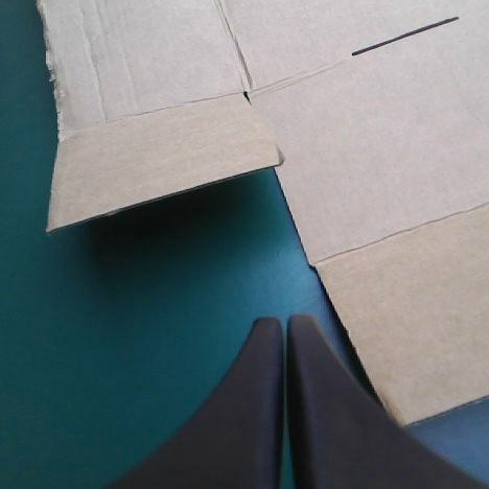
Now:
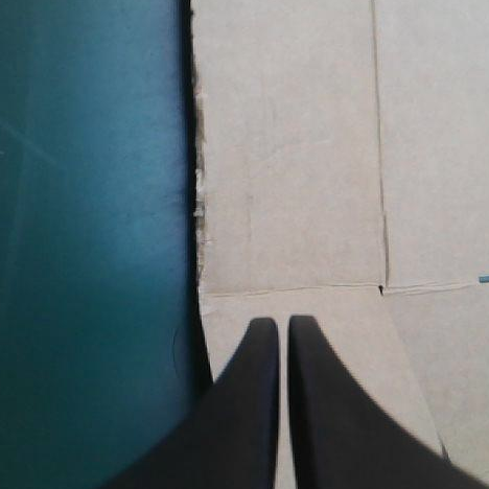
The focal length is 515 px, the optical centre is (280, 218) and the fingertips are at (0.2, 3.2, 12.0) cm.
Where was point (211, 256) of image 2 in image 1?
[66, 103]
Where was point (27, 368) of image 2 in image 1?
out of view
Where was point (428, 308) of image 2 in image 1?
[302, 93]
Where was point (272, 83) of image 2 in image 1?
out of view
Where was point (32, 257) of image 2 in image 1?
out of view
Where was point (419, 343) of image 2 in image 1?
[300, 124]
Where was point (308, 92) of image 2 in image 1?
out of view
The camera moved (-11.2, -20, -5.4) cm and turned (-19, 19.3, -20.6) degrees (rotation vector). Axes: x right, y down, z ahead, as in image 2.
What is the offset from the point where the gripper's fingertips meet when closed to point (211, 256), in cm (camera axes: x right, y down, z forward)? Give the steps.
Same point in image 1: (66, 103)
Lens distortion: small
With the camera's turn undone = (66, 103) rotated by (19, -19.3, 20.6) degrees = (-128, -303)
Parallax in y = -303 - 256 = -559 px
Pixels from centre = -303 - 218 = -521 px
Depth = (focal length * move down - pixels from centre * move ahead) / parallax = (515 * (-20) - (-521) * (-5.4)) / (-559) = (-10300 - 2813.4) / (-559) = -13113.4 / (-559) = 23.5 cm
Right of the camera = (x - centre x) * depth / focal length = (211 - 280) * 23.5 / 515 = -3.1 cm
Down from the camera = (y - centre y) * depth / focal length = (256 - 218) * 23.5 / 515 = 1.7 cm
Offset = (right, down, depth) - fingertips = (-3.1, 1.7, 23.5) - (0.2, 3.2, 12.0) = (-3.3, -1.5, 11.5) cm
Between the fingers? no
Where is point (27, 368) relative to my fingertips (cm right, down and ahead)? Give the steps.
Same point in image 1: out of view, so can't triangulate
Depth: about 21.2 cm
Right of the camera: about -10.2 cm
Down from the camera: about 6.1 cm
Offset = (right, down, depth) - fingertips = (-10.2, 6.1, 21.2) - (0.2, 3.2, 12.0) = (-10.4, 2.9, 9.2) cm
Between the fingers? no
